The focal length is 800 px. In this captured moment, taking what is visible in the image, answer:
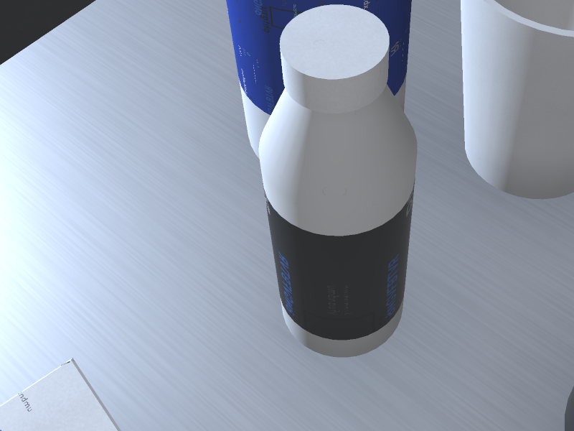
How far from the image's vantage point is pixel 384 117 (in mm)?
232

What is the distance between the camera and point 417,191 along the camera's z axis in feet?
1.20

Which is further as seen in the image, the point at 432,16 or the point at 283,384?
the point at 432,16

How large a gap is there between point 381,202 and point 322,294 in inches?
2.07

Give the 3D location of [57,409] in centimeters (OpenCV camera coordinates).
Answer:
(-6.9, 5.9, 24.2)

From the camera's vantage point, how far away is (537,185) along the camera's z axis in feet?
1.14

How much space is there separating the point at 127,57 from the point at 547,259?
24.0 cm

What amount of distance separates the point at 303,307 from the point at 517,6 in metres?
0.17

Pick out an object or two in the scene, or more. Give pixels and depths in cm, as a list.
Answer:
- bottle (339, 182): 23.5 cm

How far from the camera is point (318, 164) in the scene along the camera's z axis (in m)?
0.23

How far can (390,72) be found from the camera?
13.05 inches

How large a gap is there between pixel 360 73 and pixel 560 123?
5.09 inches

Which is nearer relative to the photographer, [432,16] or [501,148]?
[501,148]

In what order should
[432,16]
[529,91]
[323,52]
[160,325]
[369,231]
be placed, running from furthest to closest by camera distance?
1. [432,16]
2. [160,325]
3. [529,91]
4. [369,231]
5. [323,52]

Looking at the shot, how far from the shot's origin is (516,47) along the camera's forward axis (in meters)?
0.28

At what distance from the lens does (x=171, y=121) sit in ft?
1.32

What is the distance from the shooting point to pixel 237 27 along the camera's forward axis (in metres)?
0.32

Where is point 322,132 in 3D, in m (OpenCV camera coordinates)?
(0.010, -0.023, 0.228)
